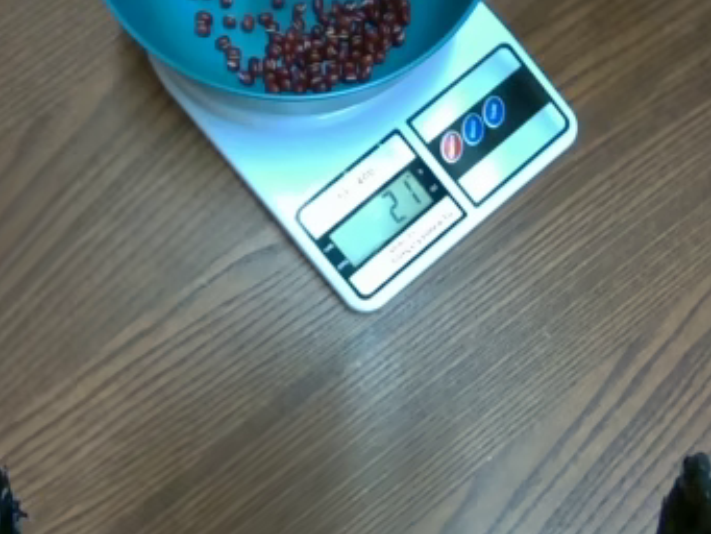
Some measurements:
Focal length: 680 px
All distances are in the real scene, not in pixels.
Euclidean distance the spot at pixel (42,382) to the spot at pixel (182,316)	76 millimeters.
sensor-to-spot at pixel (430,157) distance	339 millimeters.
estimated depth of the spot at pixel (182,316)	340 millimeters.
